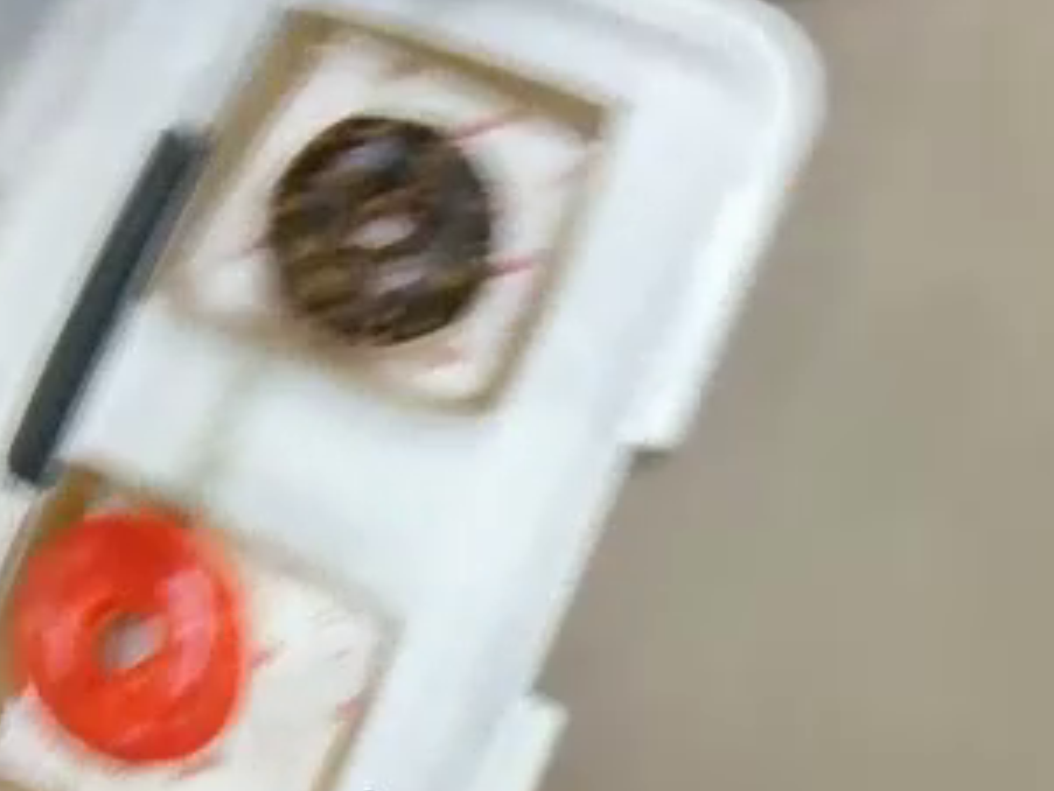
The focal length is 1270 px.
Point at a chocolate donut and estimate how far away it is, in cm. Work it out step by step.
Pixel: (383, 229)
Edge pixels: (267, 232), (491, 232)
Span in pixels = 491 - 267 = 224 px
True span ≈ 8.4 cm
Depth = focal length · true span / span in pixels = 1270 · 8.4 / 224 = 47.6 cm
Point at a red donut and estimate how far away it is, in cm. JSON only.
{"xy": [127, 631], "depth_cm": 42.9}
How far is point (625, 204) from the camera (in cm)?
49.3
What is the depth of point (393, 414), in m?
0.475
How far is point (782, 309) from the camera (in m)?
0.495
